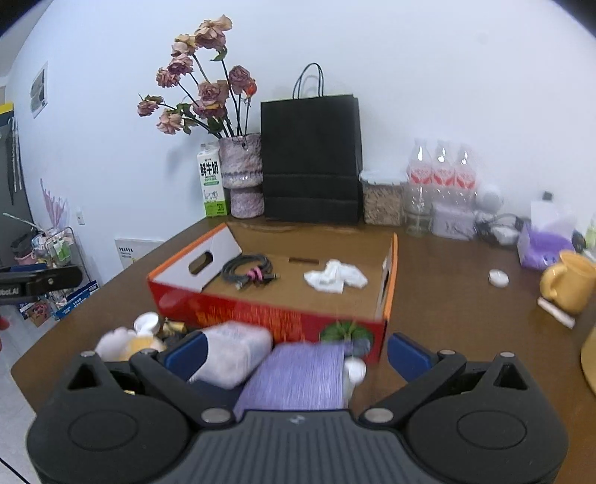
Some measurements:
The spot at column 235, row 110 has a depth from the camera of 60.8 cm.
Straight-line distance, the spot at column 367, row 330 to the spot at column 280, row 357: 9.1 cm.
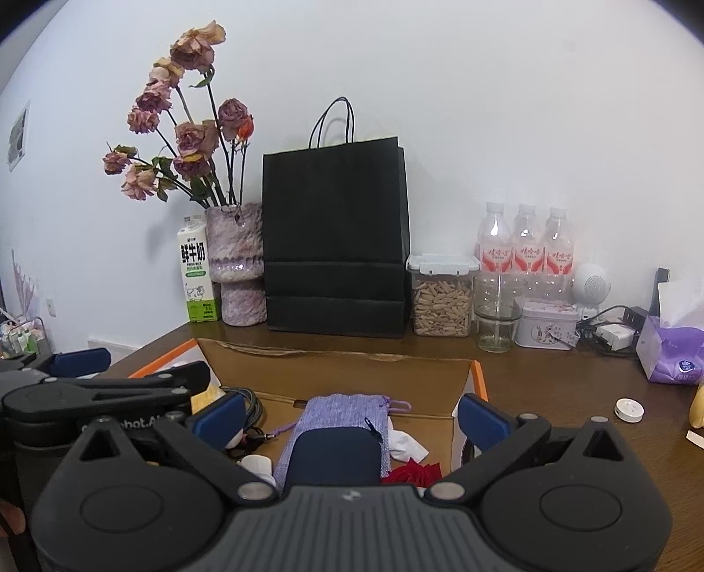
The spot at column 304, row 445 has a depth from the camera of 24.5 cm.
Straight-line distance, the spot at column 431, row 390 to the spot at column 89, row 281: 122.7 cm.
